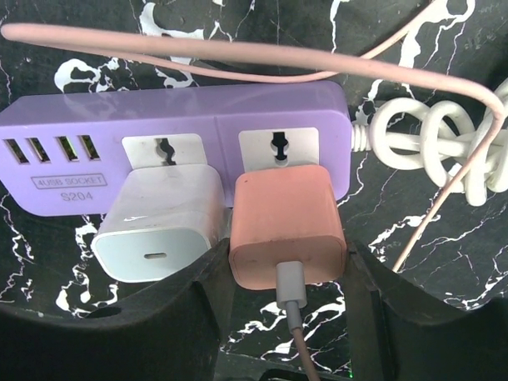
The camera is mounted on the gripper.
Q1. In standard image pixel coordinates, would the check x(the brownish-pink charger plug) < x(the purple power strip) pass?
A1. no

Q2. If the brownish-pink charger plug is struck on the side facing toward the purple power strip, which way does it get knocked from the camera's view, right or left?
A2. right

